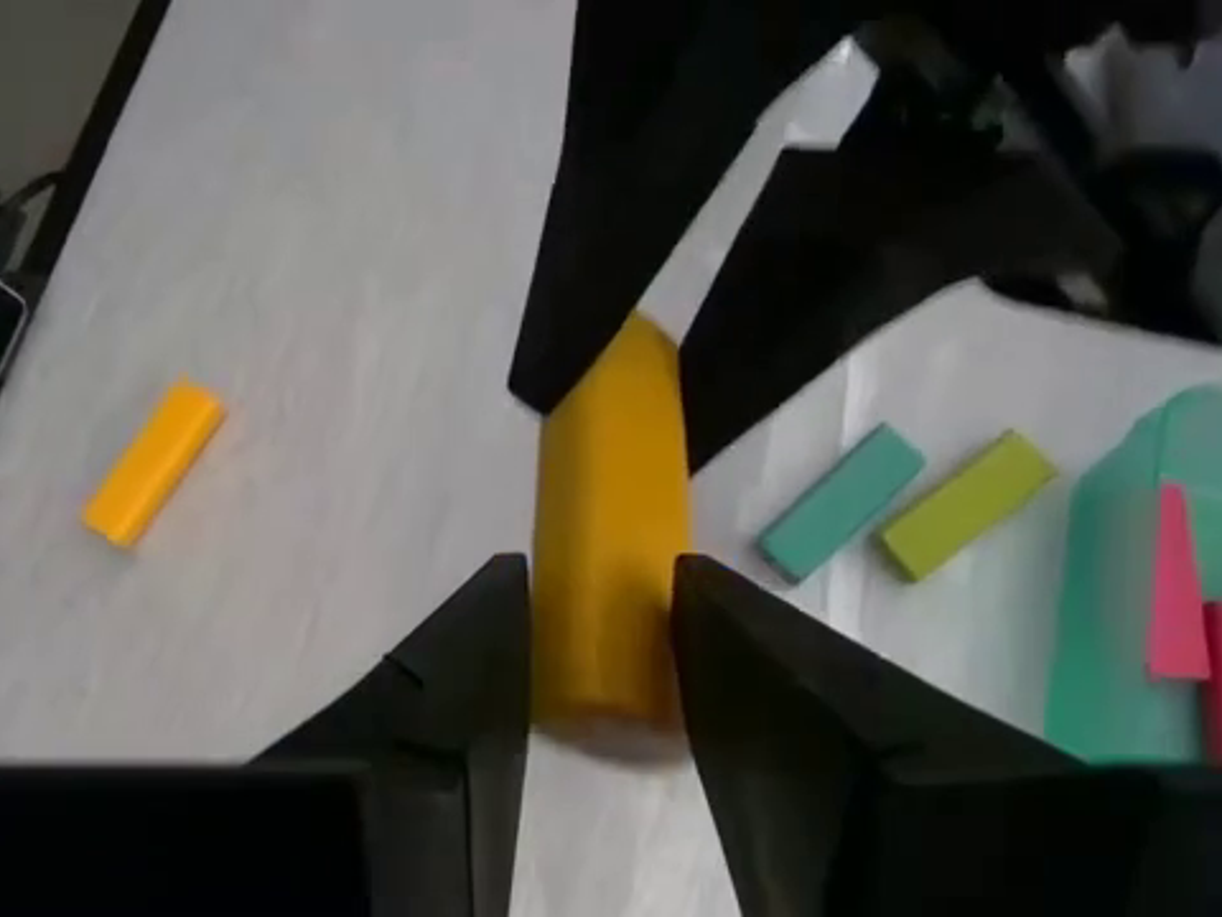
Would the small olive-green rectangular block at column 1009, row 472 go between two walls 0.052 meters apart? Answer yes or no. Yes.
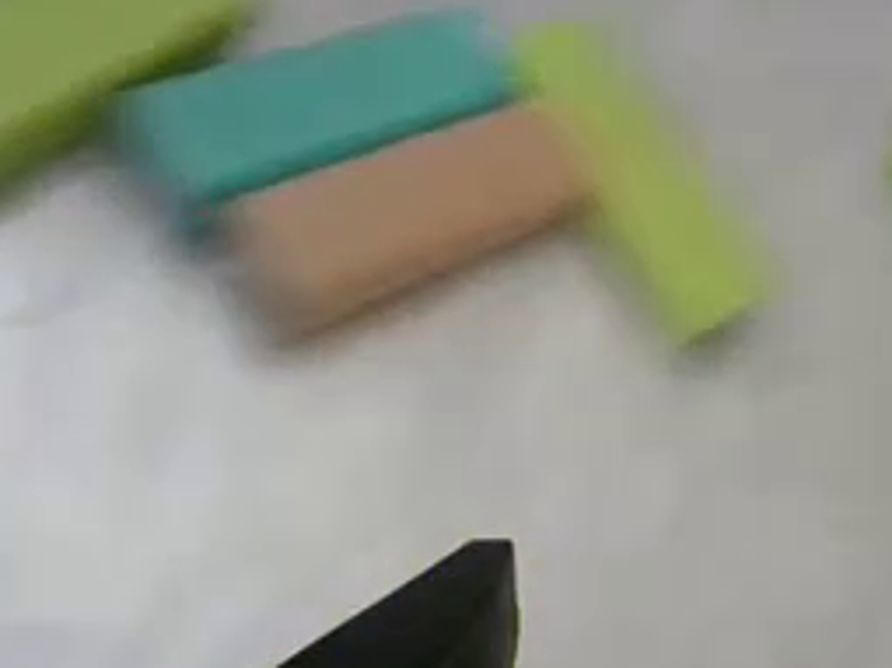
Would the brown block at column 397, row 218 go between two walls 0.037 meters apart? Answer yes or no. Yes.
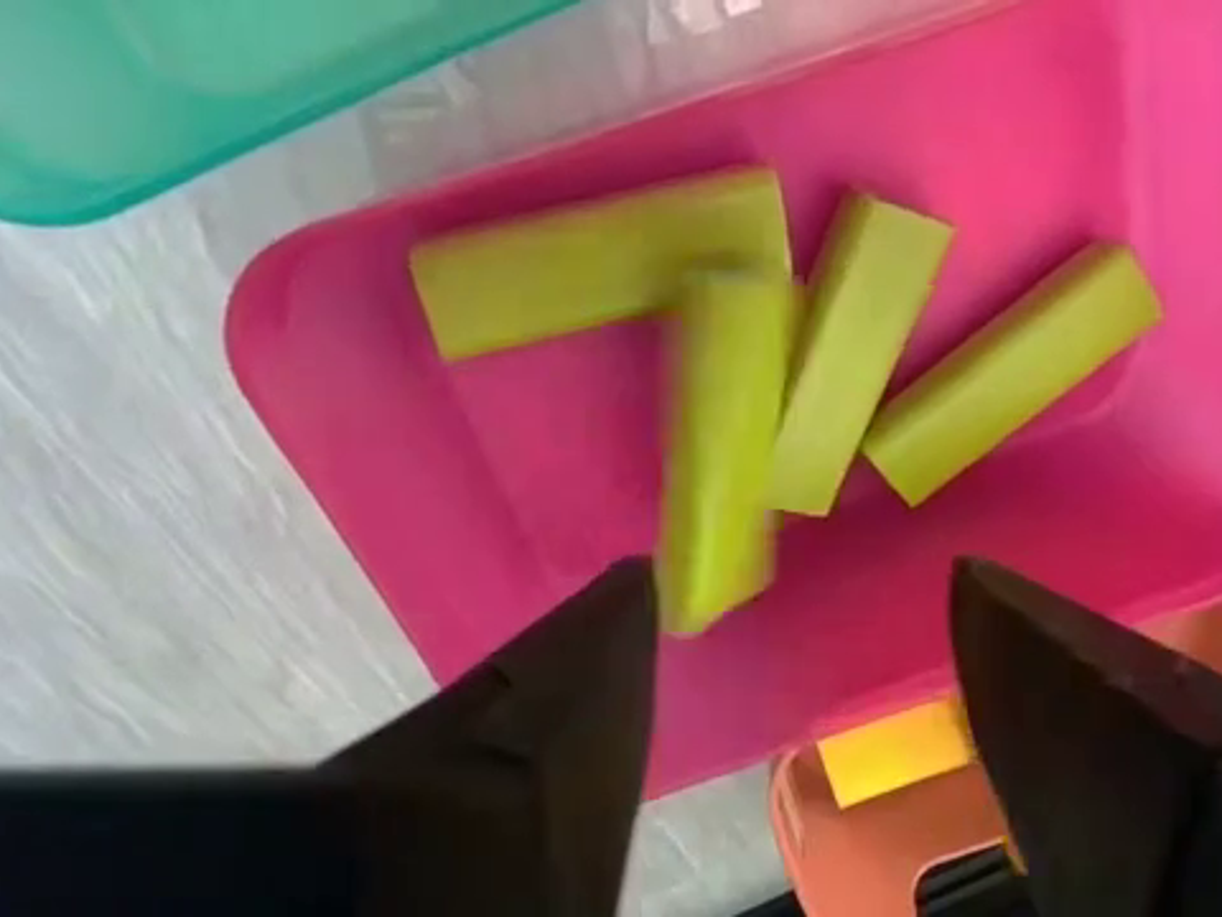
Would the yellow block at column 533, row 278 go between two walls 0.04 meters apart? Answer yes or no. Yes.
